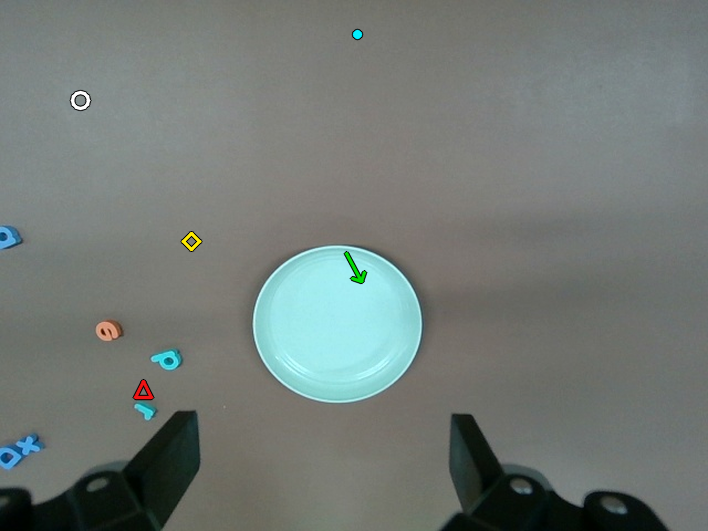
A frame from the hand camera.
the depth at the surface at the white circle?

0.459 meters

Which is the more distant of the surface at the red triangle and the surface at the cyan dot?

the surface at the red triangle

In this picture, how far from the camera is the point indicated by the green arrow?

0.510 meters

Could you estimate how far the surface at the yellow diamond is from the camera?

0.501 meters

